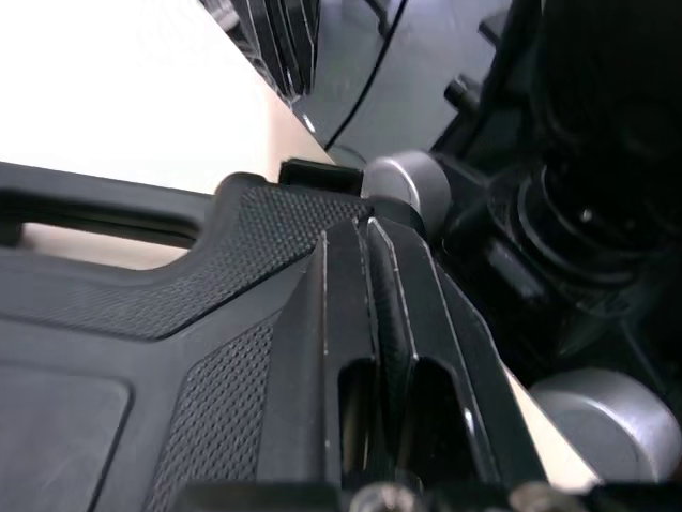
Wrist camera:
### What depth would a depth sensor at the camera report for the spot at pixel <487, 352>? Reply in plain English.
The camera is 62mm from the spot at pixel <487, 352>.

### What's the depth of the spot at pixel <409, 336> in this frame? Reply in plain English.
That's 60mm.

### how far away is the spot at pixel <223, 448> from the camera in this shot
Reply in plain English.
It's roughly 82mm from the lens.

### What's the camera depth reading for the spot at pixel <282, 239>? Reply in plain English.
The spot at pixel <282, 239> sits about 107mm away.

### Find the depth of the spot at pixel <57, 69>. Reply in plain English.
Roughly 255mm from the viewpoint.

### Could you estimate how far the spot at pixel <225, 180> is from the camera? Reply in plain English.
122mm.

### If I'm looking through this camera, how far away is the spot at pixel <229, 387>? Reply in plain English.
82mm, roughly.

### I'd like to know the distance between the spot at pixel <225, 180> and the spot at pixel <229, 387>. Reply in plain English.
63mm or so.

